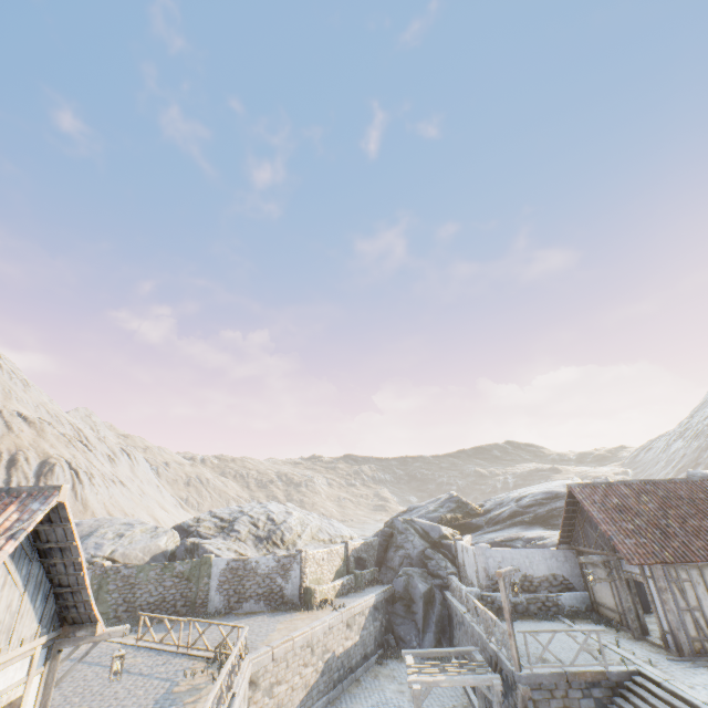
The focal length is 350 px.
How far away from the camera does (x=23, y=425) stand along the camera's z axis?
53469mm

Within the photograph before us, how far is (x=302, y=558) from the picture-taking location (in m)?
23.2

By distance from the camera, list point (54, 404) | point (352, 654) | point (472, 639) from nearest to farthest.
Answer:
point (472, 639) → point (352, 654) → point (54, 404)

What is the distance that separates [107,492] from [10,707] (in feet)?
177

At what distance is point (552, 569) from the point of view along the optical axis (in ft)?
62.3

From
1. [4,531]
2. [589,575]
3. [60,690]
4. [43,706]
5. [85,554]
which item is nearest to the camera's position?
[4,531]

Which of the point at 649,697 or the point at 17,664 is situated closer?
the point at 17,664

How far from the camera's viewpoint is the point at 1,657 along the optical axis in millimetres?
6648

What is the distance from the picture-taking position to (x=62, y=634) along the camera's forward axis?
827cm

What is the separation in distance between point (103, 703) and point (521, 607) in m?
18.2

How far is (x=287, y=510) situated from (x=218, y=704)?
27.1 m

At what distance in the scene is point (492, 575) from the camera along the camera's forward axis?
1945cm

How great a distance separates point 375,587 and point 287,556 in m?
8.16

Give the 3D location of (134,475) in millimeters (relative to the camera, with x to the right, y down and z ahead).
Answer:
(-48035, 26498, 77438)

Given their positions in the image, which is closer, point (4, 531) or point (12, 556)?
point (4, 531)

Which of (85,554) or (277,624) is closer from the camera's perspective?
(277,624)

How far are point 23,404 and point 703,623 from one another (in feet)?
292

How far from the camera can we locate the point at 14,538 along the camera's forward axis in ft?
19.6

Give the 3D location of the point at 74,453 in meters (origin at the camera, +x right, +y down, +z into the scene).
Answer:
(-43.00, 15.24, 54.50)

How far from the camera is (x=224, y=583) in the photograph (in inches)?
874

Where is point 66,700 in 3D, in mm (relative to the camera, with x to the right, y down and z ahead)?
(-9592, 11588, 11828)

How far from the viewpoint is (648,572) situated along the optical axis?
13.9 m

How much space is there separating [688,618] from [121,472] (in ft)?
279
